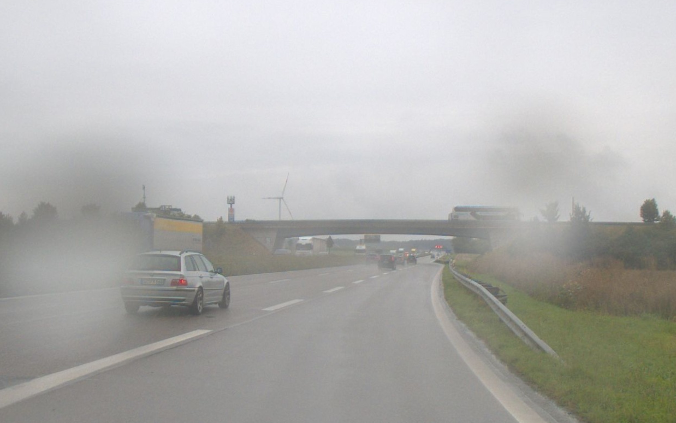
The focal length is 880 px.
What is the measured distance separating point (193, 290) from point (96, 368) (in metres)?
9.44

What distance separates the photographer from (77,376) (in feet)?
32.7

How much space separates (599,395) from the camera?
954 centimetres

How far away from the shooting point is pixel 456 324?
19.8m

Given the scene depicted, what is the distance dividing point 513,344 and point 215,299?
8871 mm

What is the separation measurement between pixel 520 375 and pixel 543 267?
2651cm

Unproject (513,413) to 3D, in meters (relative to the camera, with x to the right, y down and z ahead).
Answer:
(1.75, 1.93, 8.88)

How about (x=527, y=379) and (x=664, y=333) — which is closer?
(x=527, y=379)

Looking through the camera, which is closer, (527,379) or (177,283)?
(527,379)

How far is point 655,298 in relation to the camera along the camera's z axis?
87.3ft

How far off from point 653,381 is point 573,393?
1.66 m

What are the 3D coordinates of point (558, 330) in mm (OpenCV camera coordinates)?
(4633, 2395, 18764)

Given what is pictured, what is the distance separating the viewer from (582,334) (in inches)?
727

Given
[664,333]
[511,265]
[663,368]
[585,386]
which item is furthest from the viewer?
[511,265]

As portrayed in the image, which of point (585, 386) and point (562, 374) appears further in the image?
point (562, 374)

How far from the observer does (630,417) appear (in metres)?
8.17

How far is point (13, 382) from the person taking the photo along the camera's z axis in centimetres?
944

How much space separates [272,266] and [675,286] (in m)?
42.5

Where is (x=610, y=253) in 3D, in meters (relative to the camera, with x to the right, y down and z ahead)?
(11.81, 1.74, 38.87)

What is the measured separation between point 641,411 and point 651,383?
3117 mm

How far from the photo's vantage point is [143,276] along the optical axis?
1800cm

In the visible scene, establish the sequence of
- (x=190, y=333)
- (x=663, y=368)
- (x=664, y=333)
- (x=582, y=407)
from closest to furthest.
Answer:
(x=582, y=407) → (x=663, y=368) → (x=190, y=333) → (x=664, y=333)

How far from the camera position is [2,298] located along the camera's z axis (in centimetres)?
2477
